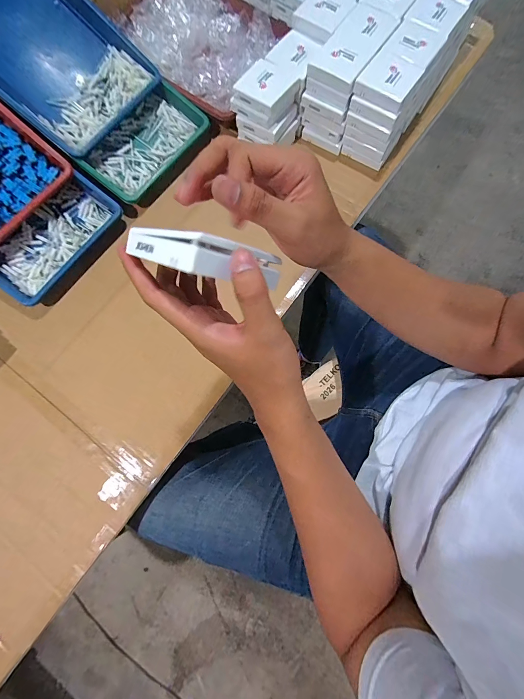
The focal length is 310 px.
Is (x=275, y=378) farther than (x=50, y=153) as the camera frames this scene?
No

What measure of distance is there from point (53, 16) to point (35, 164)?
27.5 centimetres

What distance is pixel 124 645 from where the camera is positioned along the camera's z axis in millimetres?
1105

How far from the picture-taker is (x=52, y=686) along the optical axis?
108.7 centimetres

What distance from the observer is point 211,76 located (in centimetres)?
61.7

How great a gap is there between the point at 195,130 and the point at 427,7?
18.19 inches

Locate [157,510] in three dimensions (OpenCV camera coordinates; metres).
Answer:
(-0.172, 0.263, 0.528)

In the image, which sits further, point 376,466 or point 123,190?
point 123,190

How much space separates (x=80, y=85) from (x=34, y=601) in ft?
2.799

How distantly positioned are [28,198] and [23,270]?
124 millimetres

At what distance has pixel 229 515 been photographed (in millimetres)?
469

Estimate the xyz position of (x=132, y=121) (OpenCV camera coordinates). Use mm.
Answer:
(-254, -451, 587)

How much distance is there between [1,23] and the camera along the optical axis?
50.6cm

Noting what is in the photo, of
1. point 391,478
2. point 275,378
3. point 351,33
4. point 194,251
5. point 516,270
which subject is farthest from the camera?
point 516,270

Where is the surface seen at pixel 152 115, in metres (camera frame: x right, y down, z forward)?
(-0.218, -0.469, 0.595)

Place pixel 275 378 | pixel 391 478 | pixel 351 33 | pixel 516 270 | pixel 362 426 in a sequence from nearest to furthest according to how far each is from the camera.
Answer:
pixel 275 378 < pixel 391 478 < pixel 362 426 < pixel 351 33 < pixel 516 270

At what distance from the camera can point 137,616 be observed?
1.121 meters

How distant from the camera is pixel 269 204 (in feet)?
0.663

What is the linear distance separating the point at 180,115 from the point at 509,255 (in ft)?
4.901

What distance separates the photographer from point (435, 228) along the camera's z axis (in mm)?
1386

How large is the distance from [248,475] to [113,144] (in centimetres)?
65.6

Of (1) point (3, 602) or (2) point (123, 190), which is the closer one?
(1) point (3, 602)

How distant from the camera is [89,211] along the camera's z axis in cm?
57.0
